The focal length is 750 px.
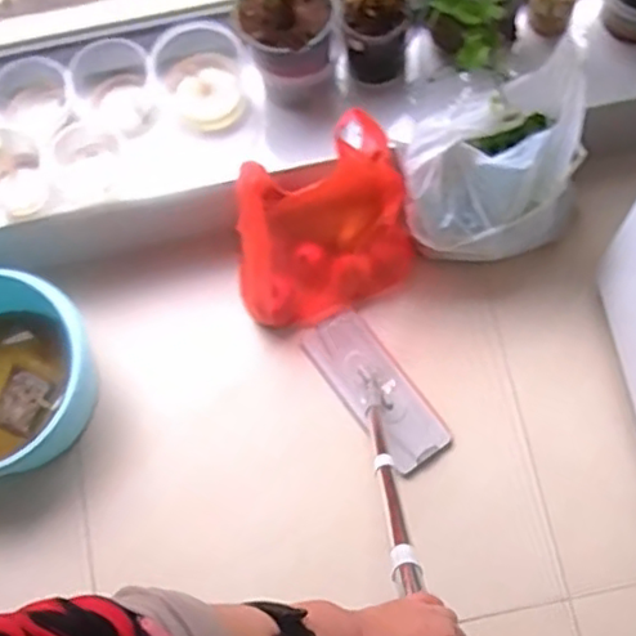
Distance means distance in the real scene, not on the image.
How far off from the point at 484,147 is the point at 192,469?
32.01 inches

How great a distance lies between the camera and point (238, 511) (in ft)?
4.637

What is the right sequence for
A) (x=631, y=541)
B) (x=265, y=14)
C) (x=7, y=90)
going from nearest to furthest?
(x=631, y=541), (x=265, y=14), (x=7, y=90)

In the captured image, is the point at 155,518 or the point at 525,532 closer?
the point at 525,532

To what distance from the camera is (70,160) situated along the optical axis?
1501 mm

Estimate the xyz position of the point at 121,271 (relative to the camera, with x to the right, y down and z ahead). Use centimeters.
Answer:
(-39.9, -9.1, 157.4)

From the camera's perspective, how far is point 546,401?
1.371 m

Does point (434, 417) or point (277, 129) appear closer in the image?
point (434, 417)

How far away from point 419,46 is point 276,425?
76.0 centimetres

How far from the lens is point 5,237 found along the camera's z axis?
4.951ft

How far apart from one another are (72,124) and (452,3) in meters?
0.730

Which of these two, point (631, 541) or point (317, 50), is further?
point (317, 50)

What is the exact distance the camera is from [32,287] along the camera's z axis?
4.696 ft

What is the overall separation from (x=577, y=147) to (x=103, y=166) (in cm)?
88.5

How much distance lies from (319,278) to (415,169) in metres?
0.289

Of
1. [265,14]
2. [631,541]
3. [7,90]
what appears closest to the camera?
[631,541]

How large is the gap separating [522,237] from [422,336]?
0.265 meters

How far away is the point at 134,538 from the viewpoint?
1.426m

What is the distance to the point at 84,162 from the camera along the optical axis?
152.3 centimetres

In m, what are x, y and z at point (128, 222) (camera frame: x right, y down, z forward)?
(-0.379, -0.187, 1.558)

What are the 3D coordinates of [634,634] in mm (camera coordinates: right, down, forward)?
(531, 529, 1175)

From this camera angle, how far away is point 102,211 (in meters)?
1.538

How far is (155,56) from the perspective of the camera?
144.6 centimetres
